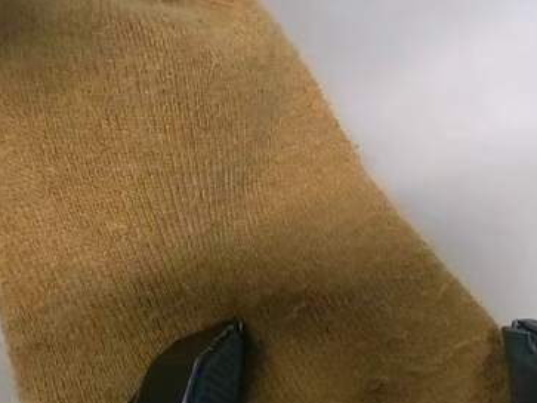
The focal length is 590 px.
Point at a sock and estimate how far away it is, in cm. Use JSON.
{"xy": [156, 178], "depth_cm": 10.2}
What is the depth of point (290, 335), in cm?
9.9
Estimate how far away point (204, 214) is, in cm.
10.3
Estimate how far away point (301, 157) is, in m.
0.115
